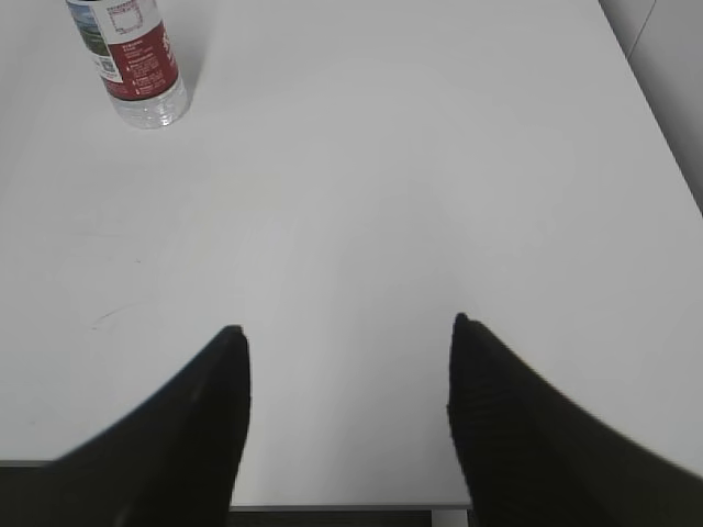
Depth of the spot at pixel column 310, row 157 from the viewer in centimetres?
about 46.0 centimetres
So is the spot at pixel column 597, row 100 further from the camera than 30 centimetres, would you say?
yes
In three-dimensional space, how far apart are the spot at pixel column 310, row 157 and the spot at pixel column 302, row 373 in centimetres?
about 19.4 centimetres
Note to self: check how much farther the spot at pixel column 124, row 278 is from the camera than the spot at pixel column 436, row 404. In centimetres, please.
about 5.4 centimetres
depth of the spot at pixel column 302, row 373
In centimetres, please.
about 34.7 centimetres
What's the 3D distance the spot at pixel column 124, row 278 to the spot at pixel column 597, row 100 in centimetres?
about 43.4 centimetres
